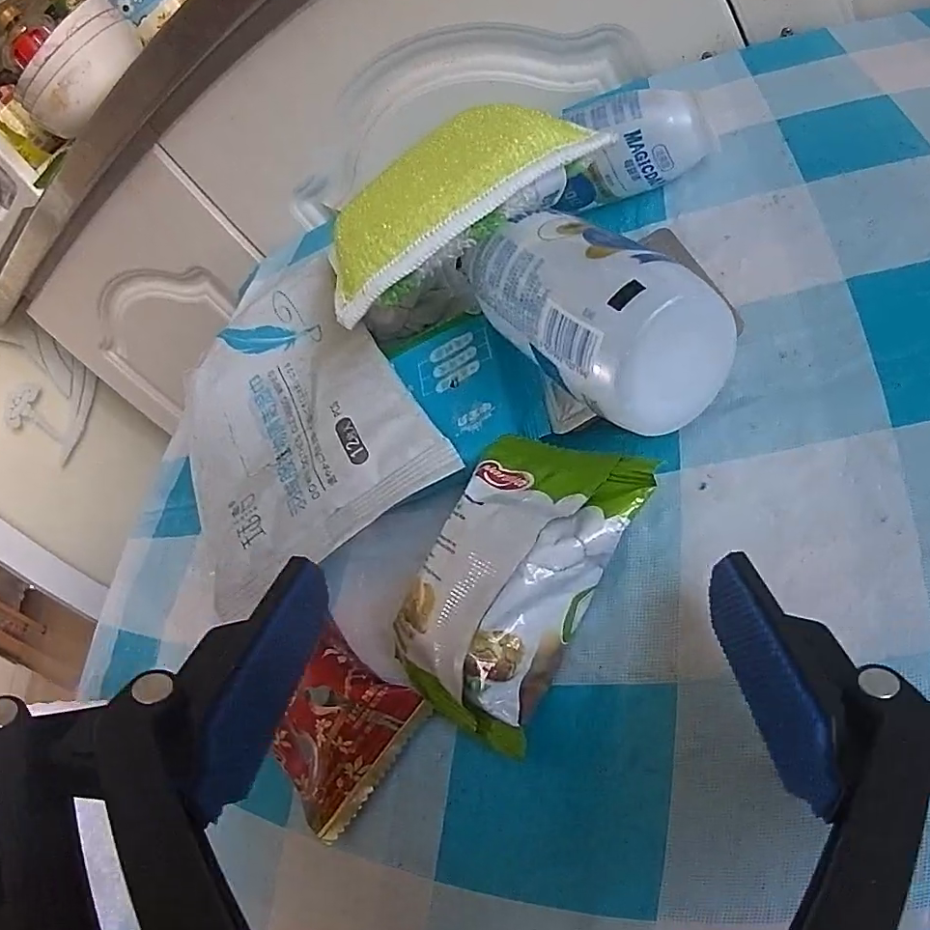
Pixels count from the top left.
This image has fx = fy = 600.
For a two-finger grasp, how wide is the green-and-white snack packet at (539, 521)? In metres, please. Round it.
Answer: It's about 0.04 m across.
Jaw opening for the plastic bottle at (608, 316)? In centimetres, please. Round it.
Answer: My estimate is 4 cm.
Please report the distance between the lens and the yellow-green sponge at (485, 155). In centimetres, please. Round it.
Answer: Roughly 16 cm from the viewpoint.
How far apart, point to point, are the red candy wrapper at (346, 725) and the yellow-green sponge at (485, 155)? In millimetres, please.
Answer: Around 164 mm, point to point.
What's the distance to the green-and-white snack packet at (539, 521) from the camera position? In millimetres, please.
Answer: The depth is 130 mm.
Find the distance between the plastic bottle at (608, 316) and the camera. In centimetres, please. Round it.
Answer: 12 cm or so.
